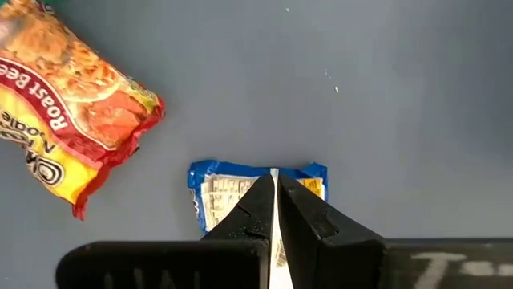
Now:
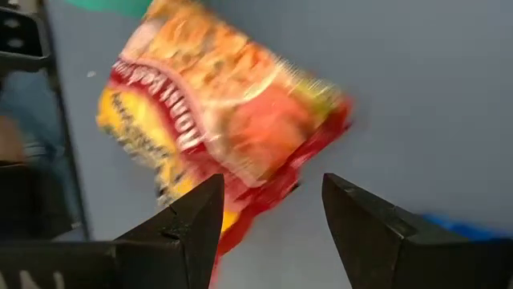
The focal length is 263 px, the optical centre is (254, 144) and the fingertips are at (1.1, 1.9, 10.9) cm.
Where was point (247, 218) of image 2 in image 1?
[105, 171]
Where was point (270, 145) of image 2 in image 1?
[119, 125]
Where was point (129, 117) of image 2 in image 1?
out of view
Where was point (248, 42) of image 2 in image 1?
[99, 59]
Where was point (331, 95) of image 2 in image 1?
[155, 97]
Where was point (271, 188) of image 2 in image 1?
[121, 151]
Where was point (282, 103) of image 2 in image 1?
[125, 101]
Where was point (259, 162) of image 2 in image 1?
[112, 136]
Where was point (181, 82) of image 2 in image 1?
[47, 82]
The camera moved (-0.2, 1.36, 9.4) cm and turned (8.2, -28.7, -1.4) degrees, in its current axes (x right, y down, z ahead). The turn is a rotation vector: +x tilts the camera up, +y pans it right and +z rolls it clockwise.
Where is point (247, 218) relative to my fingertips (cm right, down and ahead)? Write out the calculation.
In image 1: (105, 171)
Lens distortion: small, but there's too little parallax to triangulate reliably
Estimated depth ≈ 12.0 cm
Right of the camera = (x − centre x) × depth ÷ focal length = (247 − 254) × 12.0 ÷ 263 = -0.3 cm
Down from the camera = (y − centre y) × depth ÷ focal length = (218 − 144) × 12.0 ÷ 263 = 3.4 cm
Offset = (right, down, depth) − fingertips = (-0.3, 3.4, 12.0) − (1.1, 1.9, 10.9) = (-1.4, 1.5, 1.1) cm
Is that point where the fingertips would close? no
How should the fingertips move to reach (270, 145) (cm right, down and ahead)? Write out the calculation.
In image 1: (119, 125)
Lens distortion: small
With the camera's turn undone = (119, 125) rotated by (-8.2, 28.7, 1.4) degrees = (261, 162)
Shift in y = 162 − 145 = 17 px
Pixels from centre = 162 − 144 = 18 px
Depth = (focal length × move down − pixels from centre × move ahead) ÷ shift = (263 × 1.36 − 18 × 9.4) ÷ 17 = (357.68 − 169.2) ÷ 17 = 188.48 ÷ 17 = 11.1 cm
Right of the camera = (x − centre x) × depth ÷ focal length = (270 − 254) × 11.1 ÷ 263 = 0.7 cm
Down from the camera = (y − centre y) × depth ÷ focal length = (145 − 144) × 11.1 ÷ 263 = 0.0 cm
Offset = (right, down, depth) − fingertips = (0.7, 0.0, 11.1) − (1.1, 1.9, 10.9) = (-0.4, -1.9, 0.2) cm
Is that point where the fingertips would close? maybe
